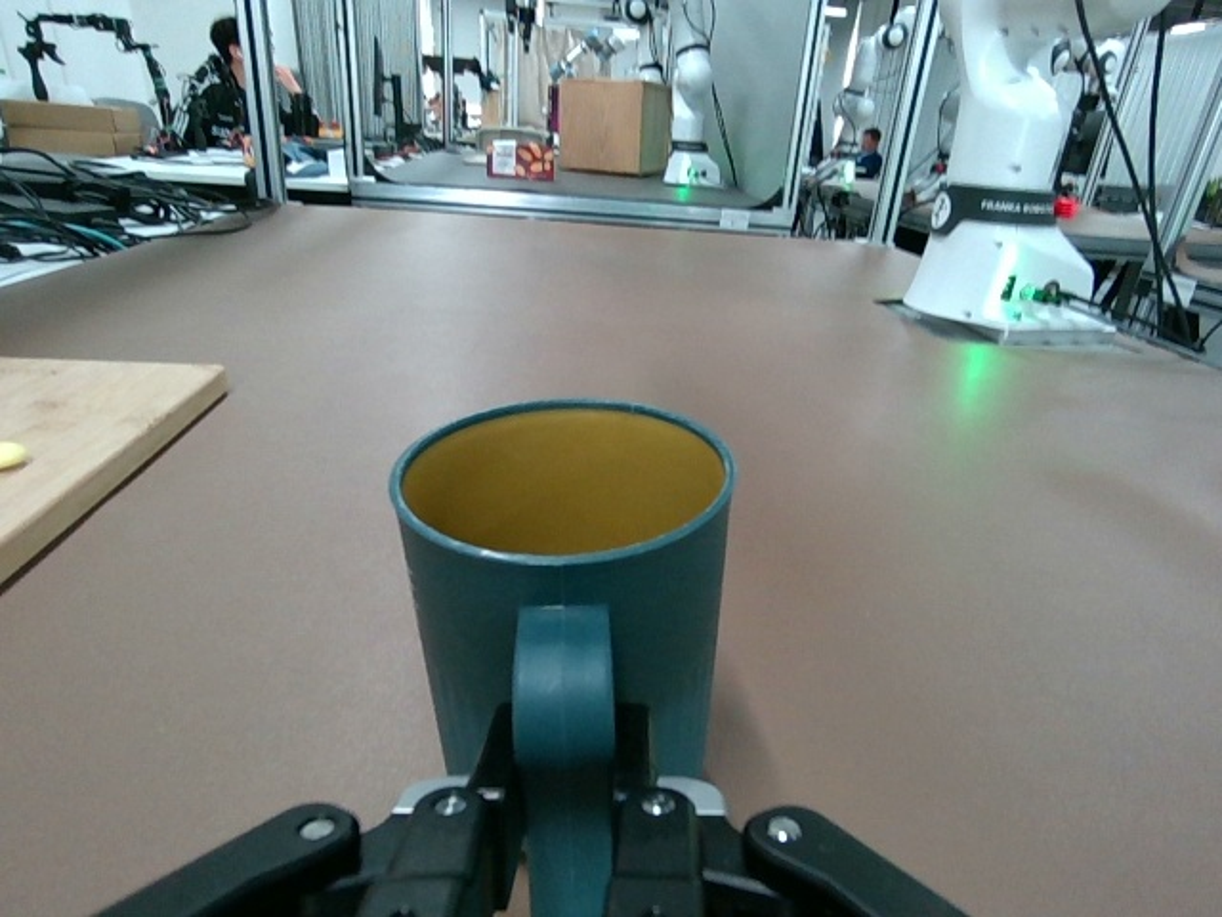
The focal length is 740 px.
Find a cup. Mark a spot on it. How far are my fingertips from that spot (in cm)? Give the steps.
Where the fingertips would meet: pixel (570, 746), depth ≈ 16.4 cm
Cup: pixel (562, 524), depth ≈ 20.9 cm
Ahead = object depth − fingertip depth = 20.9 − 16.4 = 4.5 cm
Right of the fingertips ≈ -0.5 cm
Down from the fingertips ≈ -4.6 cm
Straight-line distance = √(ahead² + right² + down²) = √(4.5² + (-0.5)² + (-4.6)²) = 6.5 cm
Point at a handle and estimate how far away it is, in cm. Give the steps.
Location: (562, 650)
Edges: (518, 761), (611, 761)
Size in the image = 611 − 518 = 93 px
True size ≈ 1.6 cm
Distance from the camera = focal length × true size / size in the image = 740 × 1.6 / 93 = 12.7 cm
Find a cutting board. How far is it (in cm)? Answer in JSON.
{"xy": [90, 421], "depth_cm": 38.7}
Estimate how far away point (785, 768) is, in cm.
22.8
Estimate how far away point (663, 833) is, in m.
0.108
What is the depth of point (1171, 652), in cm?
29.8
